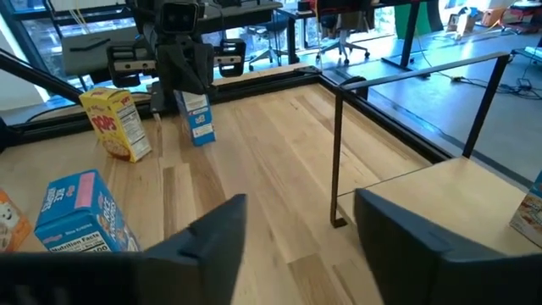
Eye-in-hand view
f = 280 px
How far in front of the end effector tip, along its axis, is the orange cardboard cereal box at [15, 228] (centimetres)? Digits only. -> 19.8
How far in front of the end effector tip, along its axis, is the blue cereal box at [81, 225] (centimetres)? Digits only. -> 9.2
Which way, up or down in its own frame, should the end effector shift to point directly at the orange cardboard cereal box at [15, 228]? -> down
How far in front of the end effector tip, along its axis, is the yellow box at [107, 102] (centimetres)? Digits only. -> 33.3
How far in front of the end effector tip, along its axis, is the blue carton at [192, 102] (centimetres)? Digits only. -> 38.2
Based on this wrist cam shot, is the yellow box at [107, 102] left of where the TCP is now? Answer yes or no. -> yes
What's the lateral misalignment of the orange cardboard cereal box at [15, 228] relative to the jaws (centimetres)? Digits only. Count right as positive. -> -34.8
